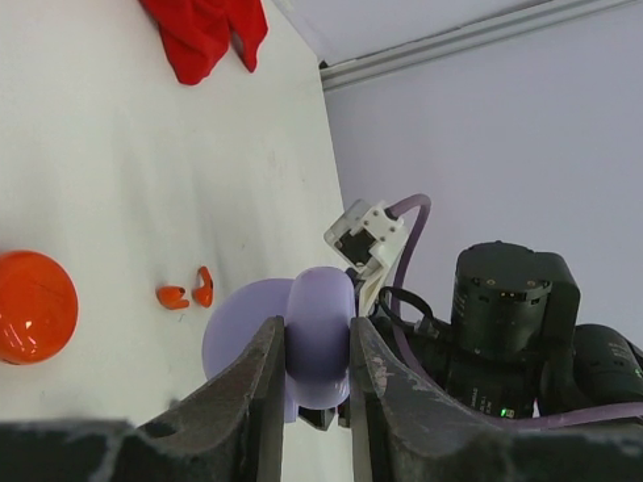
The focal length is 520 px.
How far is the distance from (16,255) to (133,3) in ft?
0.762

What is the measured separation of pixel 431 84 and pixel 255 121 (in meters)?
0.427

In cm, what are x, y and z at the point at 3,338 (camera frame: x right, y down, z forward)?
(-12.6, 3.9, 20.1)

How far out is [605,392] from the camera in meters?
0.300

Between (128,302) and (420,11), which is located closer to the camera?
(128,302)

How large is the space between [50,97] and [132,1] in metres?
0.134

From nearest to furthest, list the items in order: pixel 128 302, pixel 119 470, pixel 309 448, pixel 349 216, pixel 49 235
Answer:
pixel 119 470 < pixel 49 235 < pixel 128 302 < pixel 349 216 < pixel 309 448

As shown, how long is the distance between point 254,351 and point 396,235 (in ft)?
0.723

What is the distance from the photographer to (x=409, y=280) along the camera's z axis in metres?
0.868

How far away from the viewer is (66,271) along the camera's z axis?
9.33 inches

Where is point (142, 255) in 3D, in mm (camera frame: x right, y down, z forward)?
(-112, 9, 322)

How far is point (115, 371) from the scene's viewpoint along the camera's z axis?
0.910 ft

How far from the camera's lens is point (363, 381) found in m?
0.096

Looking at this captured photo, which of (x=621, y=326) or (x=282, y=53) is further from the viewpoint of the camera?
(x=621, y=326)

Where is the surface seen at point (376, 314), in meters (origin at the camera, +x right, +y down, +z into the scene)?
(0.039, 0.052, 0.362)

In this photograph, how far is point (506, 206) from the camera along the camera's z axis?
824 mm

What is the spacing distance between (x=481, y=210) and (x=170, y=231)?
604 mm

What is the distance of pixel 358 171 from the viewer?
2.955 feet

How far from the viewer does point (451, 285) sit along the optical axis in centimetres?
84.5

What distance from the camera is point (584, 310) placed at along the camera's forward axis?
783 millimetres

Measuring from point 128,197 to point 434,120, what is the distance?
65.0 centimetres

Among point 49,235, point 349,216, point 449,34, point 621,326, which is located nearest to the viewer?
point 49,235

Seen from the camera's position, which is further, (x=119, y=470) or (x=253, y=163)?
(x=253, y=163)
